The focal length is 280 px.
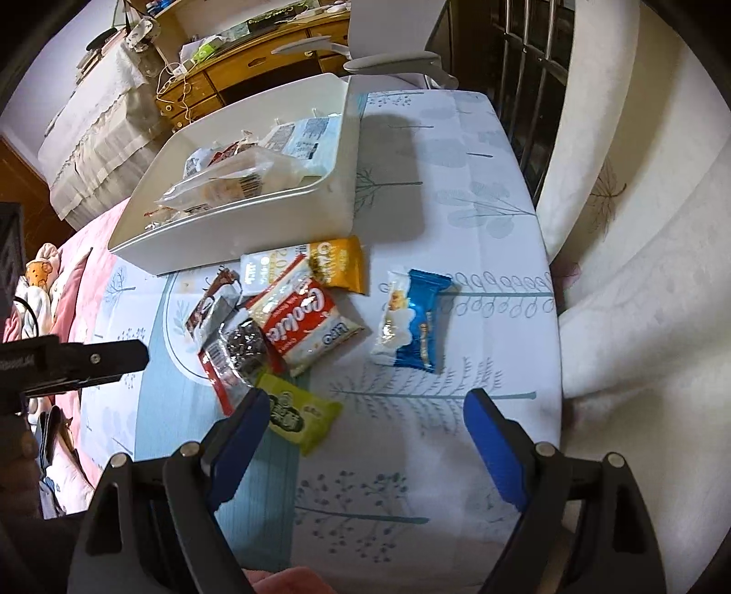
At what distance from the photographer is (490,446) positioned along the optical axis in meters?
0.08

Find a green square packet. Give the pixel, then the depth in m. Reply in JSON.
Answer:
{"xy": [299, 416], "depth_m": 0.195}

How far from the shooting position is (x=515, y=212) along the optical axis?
241 mm

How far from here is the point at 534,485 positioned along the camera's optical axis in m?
0.06

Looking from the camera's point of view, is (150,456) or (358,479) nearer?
(358,479)

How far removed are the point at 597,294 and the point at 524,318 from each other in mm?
70

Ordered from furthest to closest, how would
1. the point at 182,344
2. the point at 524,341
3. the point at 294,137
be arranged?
the point at 294,137
the point at 182,344
the point at 524,341

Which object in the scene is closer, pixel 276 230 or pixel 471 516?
pixel 471 516

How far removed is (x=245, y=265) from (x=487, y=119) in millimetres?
374

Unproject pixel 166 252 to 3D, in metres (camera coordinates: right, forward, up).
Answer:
(-0.222, 0.245, 0.069)

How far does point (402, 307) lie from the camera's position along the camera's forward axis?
208 millimetres

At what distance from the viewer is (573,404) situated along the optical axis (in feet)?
0.60

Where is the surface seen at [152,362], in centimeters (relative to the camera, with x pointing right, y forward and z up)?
(-25.7, 26.0, -5.7)

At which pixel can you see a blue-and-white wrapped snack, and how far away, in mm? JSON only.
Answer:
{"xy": [413, 317], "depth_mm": 204}

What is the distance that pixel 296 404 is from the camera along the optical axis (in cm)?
19.9

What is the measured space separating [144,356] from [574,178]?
0.32 metres

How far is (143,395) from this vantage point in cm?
24.8

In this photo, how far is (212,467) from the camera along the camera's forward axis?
0.06 m
